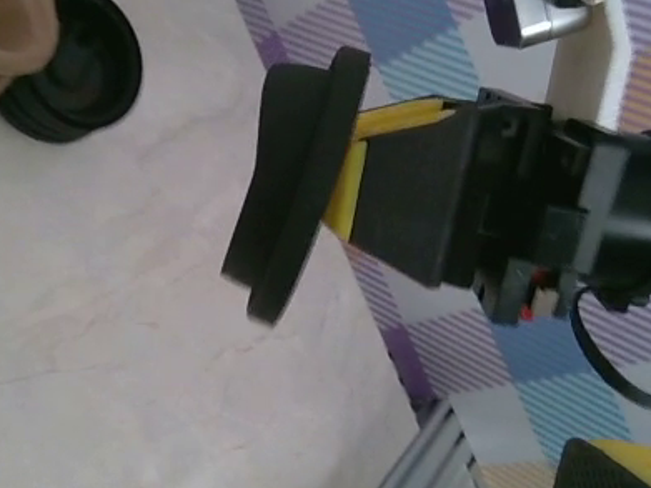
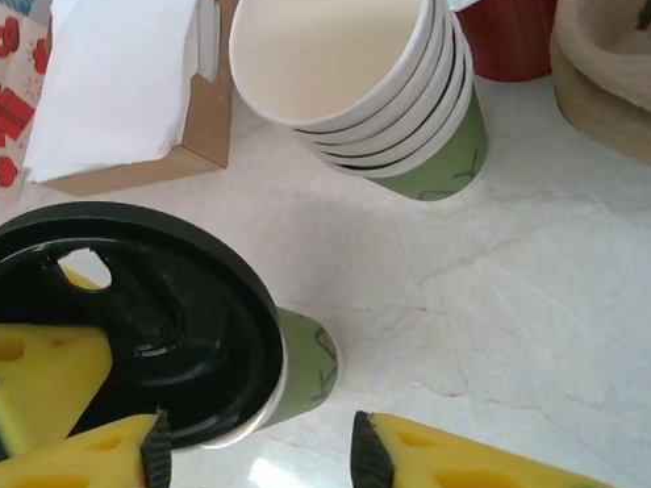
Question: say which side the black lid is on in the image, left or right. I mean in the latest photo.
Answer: Left

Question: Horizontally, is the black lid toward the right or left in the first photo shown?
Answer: Left

